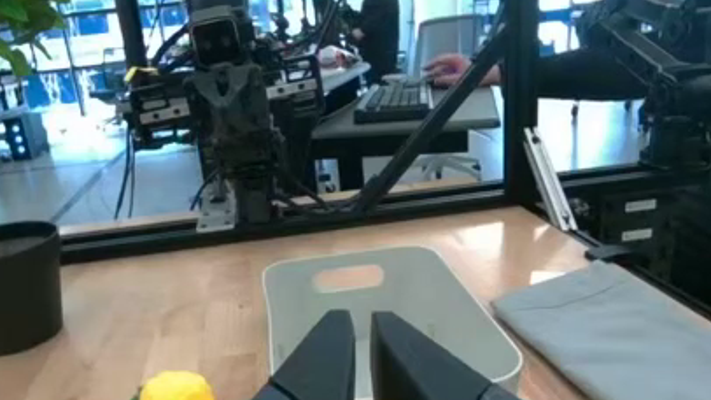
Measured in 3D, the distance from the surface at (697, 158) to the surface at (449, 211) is 0.371 m.
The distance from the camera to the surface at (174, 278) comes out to 0.640 m.
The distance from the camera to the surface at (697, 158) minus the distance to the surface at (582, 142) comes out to -3.410 m.
